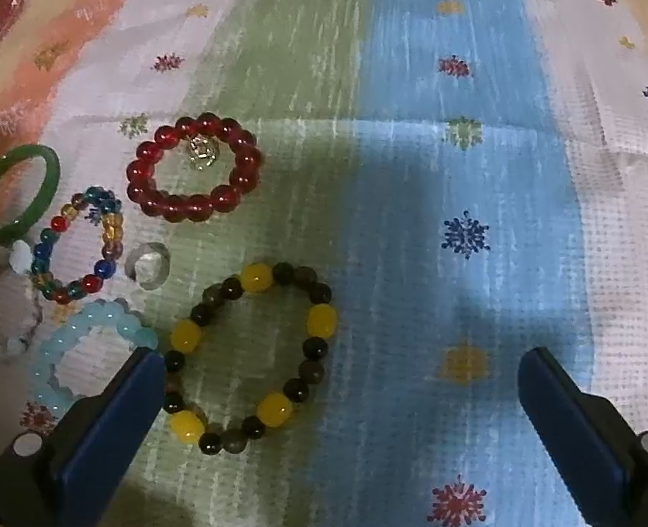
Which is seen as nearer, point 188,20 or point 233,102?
point 233,102

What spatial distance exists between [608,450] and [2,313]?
0.265m

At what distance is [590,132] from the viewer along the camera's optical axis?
0.206 m

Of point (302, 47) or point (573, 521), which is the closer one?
point (573, 521)

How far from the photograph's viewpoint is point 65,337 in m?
0.185

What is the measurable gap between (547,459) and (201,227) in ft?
0.613

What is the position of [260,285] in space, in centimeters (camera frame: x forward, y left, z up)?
(18.6, 2.7, -1.0)

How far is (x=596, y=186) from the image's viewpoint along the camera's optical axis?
19.2cm

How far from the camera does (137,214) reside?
21.0cm

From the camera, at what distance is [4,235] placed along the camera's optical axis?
213mm

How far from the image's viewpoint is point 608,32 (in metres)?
0.240

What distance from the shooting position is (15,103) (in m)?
0.266

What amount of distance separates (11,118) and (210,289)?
0.240 m

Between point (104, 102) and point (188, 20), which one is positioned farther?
point (188, 20)

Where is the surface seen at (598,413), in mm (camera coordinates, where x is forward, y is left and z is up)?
(74, -57, -33)

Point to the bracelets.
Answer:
(251, 344)

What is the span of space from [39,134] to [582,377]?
35.0 cm

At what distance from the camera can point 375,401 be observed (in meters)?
0.165

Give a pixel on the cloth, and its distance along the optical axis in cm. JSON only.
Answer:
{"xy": [486, 129], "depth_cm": 21.3}
